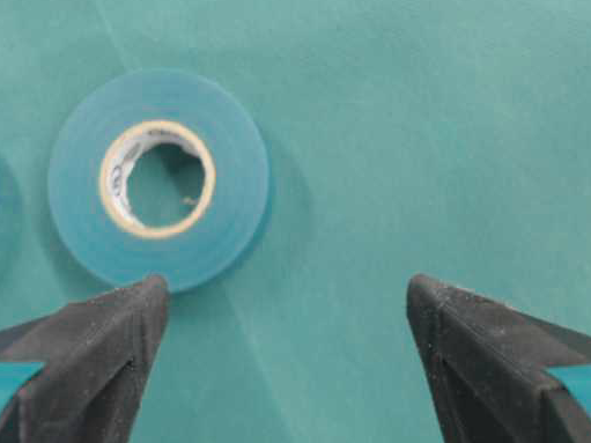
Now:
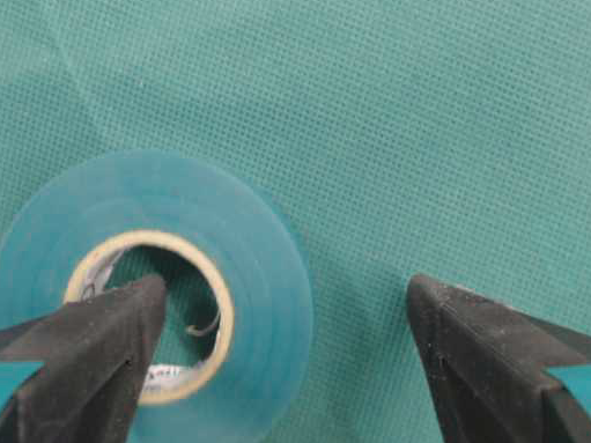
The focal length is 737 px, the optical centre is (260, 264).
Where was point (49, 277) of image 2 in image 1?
[90, 156]
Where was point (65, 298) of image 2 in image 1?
[100, 171]
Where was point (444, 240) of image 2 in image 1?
[366, 136]
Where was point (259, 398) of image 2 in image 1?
[234, 234]
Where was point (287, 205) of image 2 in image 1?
[256, 117]
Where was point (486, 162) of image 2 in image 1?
[393, 81]
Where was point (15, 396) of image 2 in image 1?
on the gripper
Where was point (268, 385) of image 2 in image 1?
[241, 224]
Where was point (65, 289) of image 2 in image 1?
[100, 165]
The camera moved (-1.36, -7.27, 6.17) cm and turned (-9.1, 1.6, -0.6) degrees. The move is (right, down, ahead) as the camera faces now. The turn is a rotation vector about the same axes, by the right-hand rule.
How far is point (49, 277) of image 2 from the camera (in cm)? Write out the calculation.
In image 1: (90, 156)
Lens distortion: small
Corrected for the turn = (90, 156) rotated by (9.1, -1.6, 0.6) degrees = (63, 29)
Parallax in y = 29 - 277 = -248 px
Pixels from centre = 29 - 264 = -235 px
Depth = (focal length * move down - pixels from centre * move ahead) / parallax = (737 * (-7.27) - (-235) * 6.17) / (-248) = (-5357.99 - (-1449.95)) / (-248) = -3908.04 / (-248) = 15.8 cm
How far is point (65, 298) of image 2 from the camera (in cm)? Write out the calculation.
In image 1: (100, 171)
Lens distortion: small
Corrected for the turn = (100, 171) rotated by (9.1, -1.6, 0.6) degrees = (74, 46)
Parallax in y = 46 - 298 = -252 px
Pixels from centre = 46 - 264 = -218 px
Depth = (focal length * move down - pixels from centre * move ahead) / parallax = (737 * (-7.27) - (-218) * 6.17) / (-252) = (-5357.99 - (-1345.06)) / (-252) = -4012.93 / (-252) = 15.9 cm
